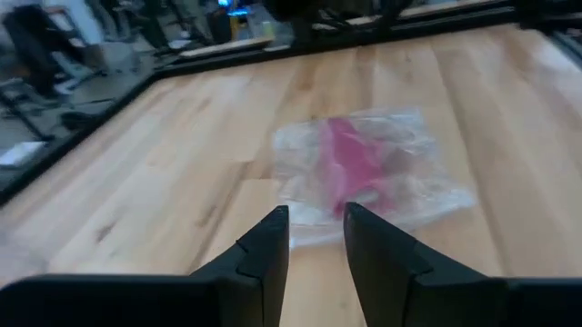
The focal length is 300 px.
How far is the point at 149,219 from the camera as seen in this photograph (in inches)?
12.50

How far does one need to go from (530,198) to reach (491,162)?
0.155 feet

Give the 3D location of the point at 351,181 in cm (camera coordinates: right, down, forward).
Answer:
(5.5, 1.4, 28.0)

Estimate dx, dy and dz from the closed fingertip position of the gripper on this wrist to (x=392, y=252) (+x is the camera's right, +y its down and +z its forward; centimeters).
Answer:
(1.3, 0.1, -4.2)

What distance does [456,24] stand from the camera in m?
0.494

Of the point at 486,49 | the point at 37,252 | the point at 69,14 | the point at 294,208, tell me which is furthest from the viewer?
the point at 69,14

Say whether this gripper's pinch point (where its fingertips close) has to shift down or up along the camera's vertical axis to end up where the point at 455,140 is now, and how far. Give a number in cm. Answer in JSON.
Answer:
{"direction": "up", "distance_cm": 4.5}

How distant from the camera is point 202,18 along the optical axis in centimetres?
412.7

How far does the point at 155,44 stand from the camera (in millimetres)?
4273

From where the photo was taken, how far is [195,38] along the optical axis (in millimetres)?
4313

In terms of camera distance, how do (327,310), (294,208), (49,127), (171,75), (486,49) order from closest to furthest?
(327,310) < (294,208) < (486,49) < (171,75) < (49,127)

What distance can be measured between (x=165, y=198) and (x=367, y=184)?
22.6cm

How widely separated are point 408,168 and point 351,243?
209 millimetres

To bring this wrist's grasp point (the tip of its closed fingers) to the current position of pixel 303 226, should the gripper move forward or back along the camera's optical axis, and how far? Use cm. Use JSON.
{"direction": "forward", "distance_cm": 15.0}

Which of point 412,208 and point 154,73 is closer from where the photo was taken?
point 412,208

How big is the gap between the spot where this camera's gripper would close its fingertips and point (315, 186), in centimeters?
18.3

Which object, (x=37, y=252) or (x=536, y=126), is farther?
(x=37, y=252)

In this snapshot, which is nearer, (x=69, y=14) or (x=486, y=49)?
(x=486, y=49)

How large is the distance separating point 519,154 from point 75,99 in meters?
4.314

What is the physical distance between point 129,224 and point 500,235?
345 mm

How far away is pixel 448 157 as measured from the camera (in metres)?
0.279

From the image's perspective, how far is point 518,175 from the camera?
244 millimetres

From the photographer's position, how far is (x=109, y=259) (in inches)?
11.29

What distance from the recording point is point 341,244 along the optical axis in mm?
236

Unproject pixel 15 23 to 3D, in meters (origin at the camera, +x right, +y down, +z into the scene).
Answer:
(-2.217, -1.146, 2.343)

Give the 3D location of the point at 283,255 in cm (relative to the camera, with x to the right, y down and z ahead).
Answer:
(-0.3, 2.4, 7.8)

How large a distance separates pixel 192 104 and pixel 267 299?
0.524 m
